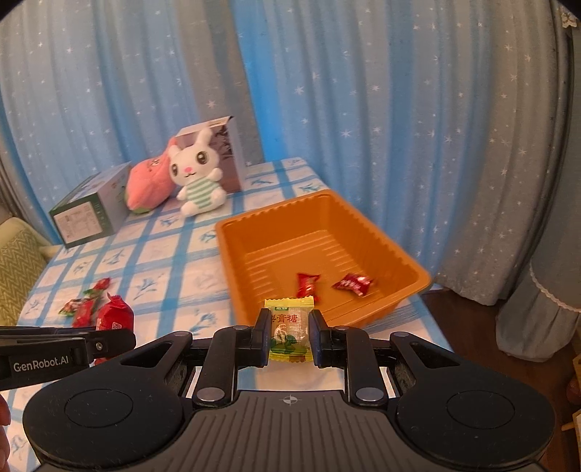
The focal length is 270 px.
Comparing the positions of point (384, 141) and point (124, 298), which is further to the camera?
point (384, 141)

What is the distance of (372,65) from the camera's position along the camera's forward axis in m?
0.605

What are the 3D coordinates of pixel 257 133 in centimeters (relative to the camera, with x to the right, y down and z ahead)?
(-10.2, -37.3, 79.8)

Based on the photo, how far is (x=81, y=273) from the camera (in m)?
0.495

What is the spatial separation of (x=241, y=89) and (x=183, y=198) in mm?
387

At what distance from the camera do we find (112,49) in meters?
0.602

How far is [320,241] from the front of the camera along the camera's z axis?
1.533 ft

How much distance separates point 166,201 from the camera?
2.361ft

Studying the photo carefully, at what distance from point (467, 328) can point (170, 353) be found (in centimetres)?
136.4

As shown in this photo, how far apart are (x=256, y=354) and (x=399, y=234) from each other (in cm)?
101.6

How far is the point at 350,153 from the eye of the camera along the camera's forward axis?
2.656 ft

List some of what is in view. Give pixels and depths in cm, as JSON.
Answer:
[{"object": "yellow-green candy packet", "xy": [289, 329], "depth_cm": 13.5}]

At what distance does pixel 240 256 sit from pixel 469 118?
2.798ft

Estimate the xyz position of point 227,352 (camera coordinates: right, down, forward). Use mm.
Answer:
(-19, 31, 78)

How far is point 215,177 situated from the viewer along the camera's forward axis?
576mm

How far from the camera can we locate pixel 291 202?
462 millimetres

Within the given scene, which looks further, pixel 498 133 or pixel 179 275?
pixel 498 133

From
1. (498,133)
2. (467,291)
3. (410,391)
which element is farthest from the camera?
(467,291)
